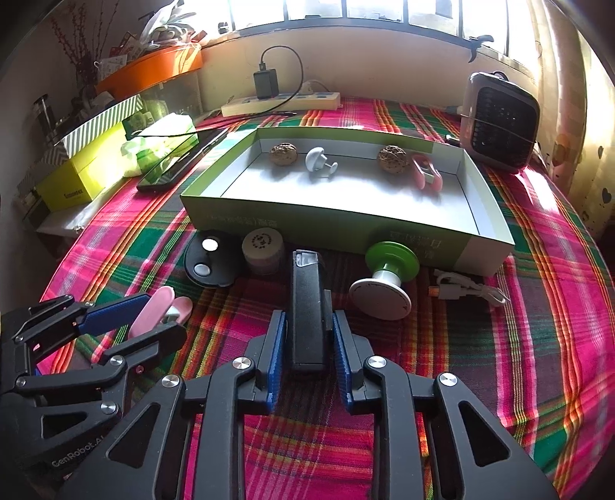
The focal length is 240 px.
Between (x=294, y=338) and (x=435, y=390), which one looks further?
(x=294, y=338)

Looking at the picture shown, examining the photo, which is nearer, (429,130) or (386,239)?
(386,239)

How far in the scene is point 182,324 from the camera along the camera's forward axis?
12.5 cm

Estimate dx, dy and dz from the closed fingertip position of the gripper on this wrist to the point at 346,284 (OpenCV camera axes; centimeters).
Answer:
(2.4, -2.0, 1.5)

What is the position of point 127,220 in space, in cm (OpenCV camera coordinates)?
(-21.0, -4.4, 21.8)

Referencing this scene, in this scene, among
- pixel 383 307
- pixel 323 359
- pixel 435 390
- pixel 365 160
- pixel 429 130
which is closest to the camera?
pixel 435 390

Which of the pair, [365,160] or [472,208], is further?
[365,160]

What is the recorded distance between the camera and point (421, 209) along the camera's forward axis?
0.181 m

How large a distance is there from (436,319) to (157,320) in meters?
0.161

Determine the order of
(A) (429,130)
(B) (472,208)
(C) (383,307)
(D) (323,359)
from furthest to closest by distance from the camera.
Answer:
(A) (429,130) → (B) (472,208) → (C) (383,307) → (D) (323,359)

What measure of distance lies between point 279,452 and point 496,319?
0.151 meters

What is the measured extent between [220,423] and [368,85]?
0.615 m

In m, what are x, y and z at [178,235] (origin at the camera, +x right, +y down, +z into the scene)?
(-0.113, -0.020, 0.189)

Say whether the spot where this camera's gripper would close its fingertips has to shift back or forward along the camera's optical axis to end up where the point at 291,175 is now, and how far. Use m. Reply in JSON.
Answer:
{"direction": "forward", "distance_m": 0.096}

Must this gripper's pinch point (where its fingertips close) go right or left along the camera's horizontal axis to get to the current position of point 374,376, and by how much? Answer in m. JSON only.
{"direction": "right", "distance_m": 0.023}

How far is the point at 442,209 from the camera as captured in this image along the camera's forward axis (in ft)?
0.592

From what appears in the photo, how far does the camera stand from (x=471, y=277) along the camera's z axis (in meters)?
0.135

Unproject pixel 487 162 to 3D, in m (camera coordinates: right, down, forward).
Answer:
(0.251, -0.132, 0.236)

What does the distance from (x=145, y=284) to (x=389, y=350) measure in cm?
18.0

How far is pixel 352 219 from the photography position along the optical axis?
0.430ft

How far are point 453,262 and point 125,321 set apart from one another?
0.218 meters

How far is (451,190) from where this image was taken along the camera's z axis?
0.647 ft

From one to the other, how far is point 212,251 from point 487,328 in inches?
7.18

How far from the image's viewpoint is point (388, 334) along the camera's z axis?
0.121 m

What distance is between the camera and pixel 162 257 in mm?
173

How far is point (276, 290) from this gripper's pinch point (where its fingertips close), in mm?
30

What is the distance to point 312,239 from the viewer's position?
15.5 cm
